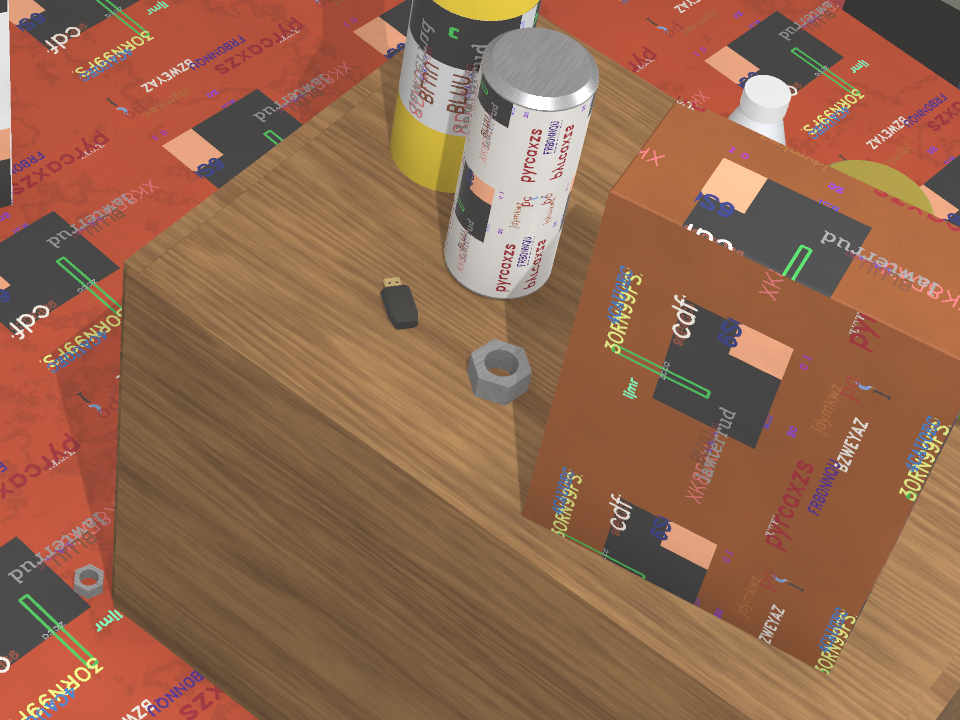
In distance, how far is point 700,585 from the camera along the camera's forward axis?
978mm

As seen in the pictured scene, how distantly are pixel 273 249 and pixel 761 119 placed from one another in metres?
0.446

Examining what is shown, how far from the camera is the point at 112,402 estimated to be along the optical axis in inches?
54.11

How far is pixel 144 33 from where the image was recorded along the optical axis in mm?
1586

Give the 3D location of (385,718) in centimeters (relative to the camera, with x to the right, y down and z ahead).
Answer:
(-4.8, 18.4, 115.7)

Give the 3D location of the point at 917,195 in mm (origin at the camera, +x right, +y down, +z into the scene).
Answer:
(196, -74, 1012)

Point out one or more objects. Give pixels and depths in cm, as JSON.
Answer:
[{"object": "box", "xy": [753, 381], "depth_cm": 87.8}, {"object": "plug", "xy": [399, 304], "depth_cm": 106.7}]

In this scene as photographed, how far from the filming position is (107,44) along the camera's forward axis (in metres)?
1.573

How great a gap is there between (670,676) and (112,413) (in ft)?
1.669

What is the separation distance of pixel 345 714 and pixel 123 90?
0.548 m

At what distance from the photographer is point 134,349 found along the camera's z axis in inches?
43.37

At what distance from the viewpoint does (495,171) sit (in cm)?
102.1

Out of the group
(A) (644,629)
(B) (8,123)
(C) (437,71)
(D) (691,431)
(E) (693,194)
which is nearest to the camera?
(E) (693,194)

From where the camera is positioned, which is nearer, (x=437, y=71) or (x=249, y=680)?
(x=437, y=71)

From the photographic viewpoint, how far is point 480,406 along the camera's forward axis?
1044 millimetres

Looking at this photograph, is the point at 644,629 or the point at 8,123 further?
the point at 8,123

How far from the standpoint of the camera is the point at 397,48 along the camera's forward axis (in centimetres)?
161.3

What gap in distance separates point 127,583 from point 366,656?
18.6 centimetres
